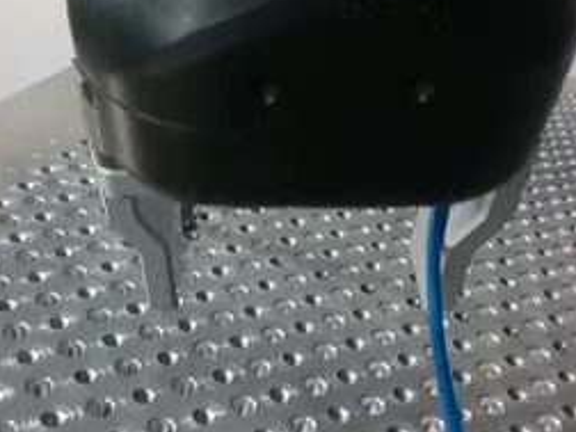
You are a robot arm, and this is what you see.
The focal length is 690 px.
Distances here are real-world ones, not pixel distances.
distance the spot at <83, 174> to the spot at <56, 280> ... 8.9 centimetres
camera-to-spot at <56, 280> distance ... 25.5 centimetres
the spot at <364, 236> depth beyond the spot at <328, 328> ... 7.2 centimetres
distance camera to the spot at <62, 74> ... 44.1 centimetres
